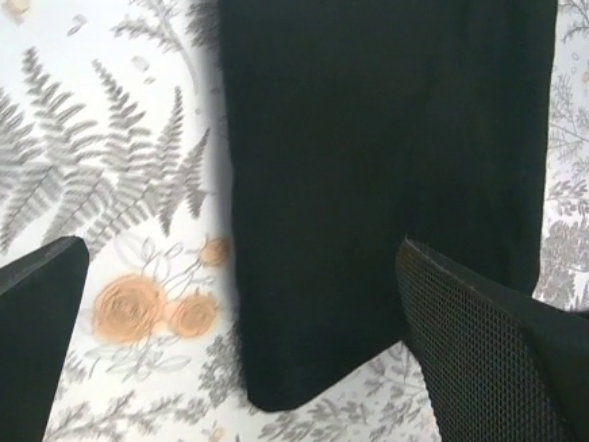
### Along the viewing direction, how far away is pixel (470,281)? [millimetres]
It's about 114 mm away.

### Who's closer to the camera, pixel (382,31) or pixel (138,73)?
That would be pixel (138,73).

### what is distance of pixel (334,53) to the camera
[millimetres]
Depth: 283 mm.

